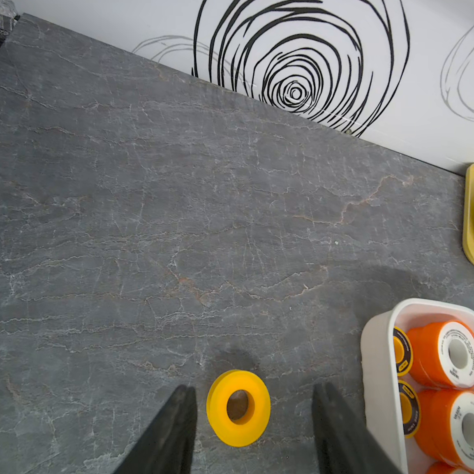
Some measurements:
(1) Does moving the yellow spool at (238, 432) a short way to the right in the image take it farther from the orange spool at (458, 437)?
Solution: no
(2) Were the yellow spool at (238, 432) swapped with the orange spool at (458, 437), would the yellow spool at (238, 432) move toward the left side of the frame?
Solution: no
